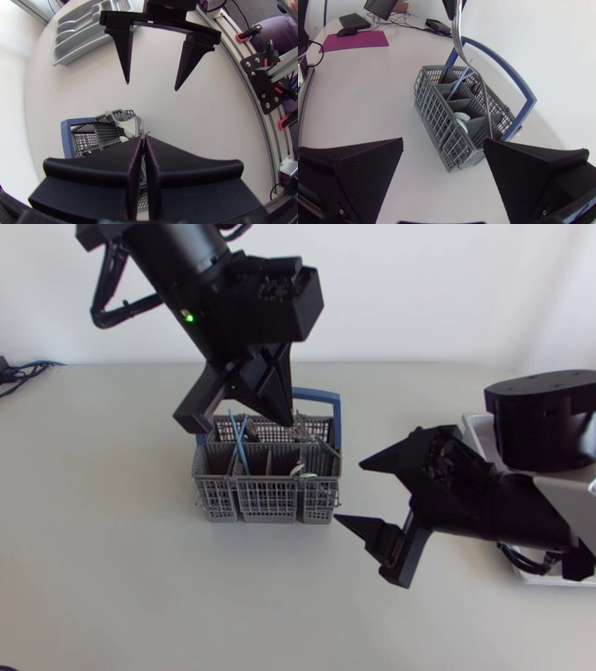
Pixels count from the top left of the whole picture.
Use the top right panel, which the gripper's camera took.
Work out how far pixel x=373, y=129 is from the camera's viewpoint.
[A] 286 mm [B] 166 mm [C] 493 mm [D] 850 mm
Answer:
A
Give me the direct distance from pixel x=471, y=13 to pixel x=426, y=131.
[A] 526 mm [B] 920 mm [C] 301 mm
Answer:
B
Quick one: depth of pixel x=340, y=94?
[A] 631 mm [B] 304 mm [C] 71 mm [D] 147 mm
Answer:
B
